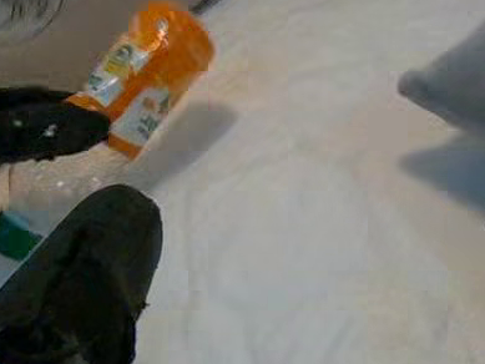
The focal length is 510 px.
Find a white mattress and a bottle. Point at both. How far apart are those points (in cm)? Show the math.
White mattress: pixel (322, 329), depth: about 24.5 cm
Bottle: pixel (156, 59), depth: about 31.7 cm
Difference across the image: about 17.7 cm
Depth difference = 31.7 - 24.5 = 7.2 cm
Total distance = sqrt(difference across the image^2 + depth difference^2) = sqrt(17.7^2 + 7.2^2) = 19.1 cm
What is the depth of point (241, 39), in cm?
46.1
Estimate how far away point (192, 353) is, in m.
0.25
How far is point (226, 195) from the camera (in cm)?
32.2
